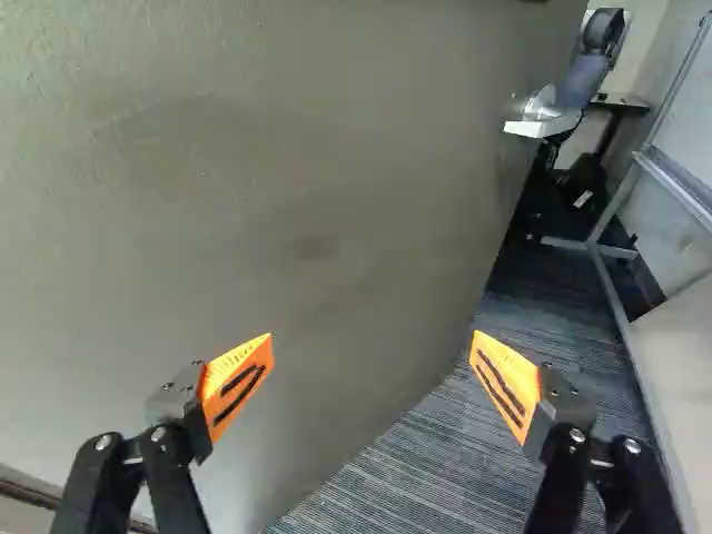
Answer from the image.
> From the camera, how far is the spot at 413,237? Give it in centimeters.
45.7cm
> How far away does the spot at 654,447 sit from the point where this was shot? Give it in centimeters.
91.8cm
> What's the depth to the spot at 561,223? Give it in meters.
2.012m
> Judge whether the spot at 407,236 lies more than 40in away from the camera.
Nope
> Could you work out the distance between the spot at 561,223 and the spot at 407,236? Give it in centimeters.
214.1cm
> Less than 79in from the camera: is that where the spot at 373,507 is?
Yep
